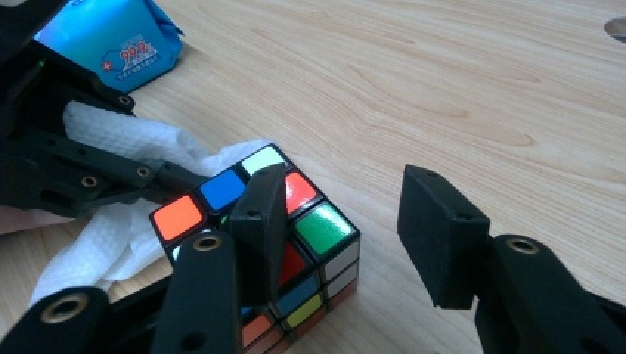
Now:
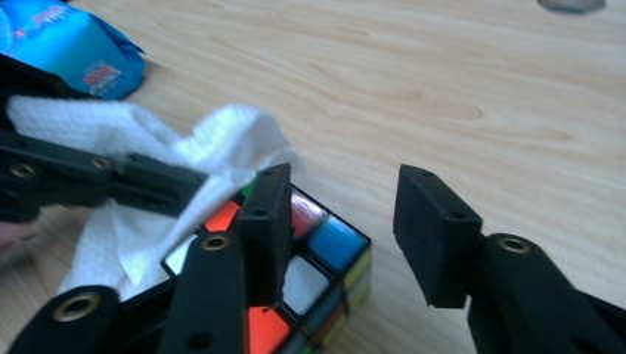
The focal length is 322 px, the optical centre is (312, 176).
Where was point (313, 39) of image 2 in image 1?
[357, 41]
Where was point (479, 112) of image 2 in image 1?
[529, 140]
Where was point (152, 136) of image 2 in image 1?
moved
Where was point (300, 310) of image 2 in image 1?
moved
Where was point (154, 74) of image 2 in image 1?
[189, 58]
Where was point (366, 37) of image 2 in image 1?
[413, 46]
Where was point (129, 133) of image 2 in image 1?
moved
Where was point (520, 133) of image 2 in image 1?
[575, 169]
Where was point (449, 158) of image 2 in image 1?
[492, 186]
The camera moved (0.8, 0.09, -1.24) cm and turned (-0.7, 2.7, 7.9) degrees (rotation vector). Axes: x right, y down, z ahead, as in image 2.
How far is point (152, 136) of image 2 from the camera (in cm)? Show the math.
Match in image 1: it moved, so can't triangulate
Estimated depth ≈ 12.8 cm
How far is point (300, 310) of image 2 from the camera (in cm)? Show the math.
Match in image 1: it moved, so can't triangulate
Estimated depth ≈ 10.0 cm
